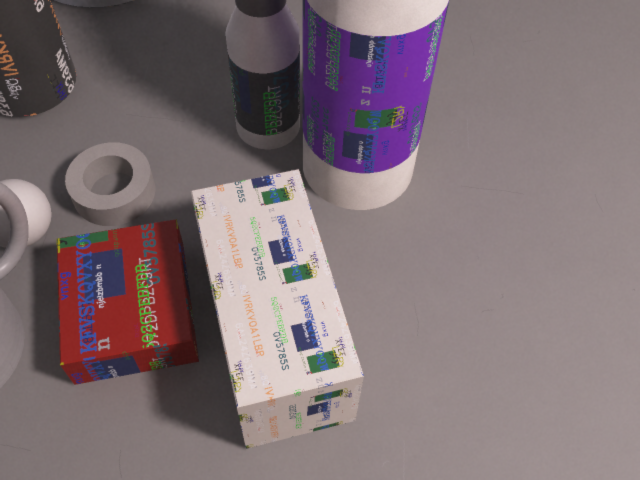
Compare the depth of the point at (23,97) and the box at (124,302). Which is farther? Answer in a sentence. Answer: Of the point at (23,97) and the box at (124,302), the one farther from the camera is the point at (23,97).
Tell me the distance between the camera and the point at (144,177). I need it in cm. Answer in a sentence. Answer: Measured from the camera, the point at (144,177) is 47.2 cm away.
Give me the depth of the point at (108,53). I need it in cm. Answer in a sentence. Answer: In this image, the depth of the point at (108,53) is roughly 55.6 cm.
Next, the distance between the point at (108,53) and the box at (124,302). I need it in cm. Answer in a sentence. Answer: The direct distance between the point at (108,53) and the box at (124,302) works out to 23.4 cm.
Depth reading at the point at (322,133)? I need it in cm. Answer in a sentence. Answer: From where the picture was taken, the point at (322,133) is about 43.4 cm away.
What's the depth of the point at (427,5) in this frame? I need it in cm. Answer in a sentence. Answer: The point at (427,5) appears at a camera distance of 35.0 cm.
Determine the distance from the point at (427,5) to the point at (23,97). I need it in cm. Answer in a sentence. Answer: The segment joining the point at (427,5) and the point at (23,97) has a length of 29.4 cm.
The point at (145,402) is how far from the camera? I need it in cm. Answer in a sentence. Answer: Judging by eye, the point at (145,402) is 41.2 cm from the camera.
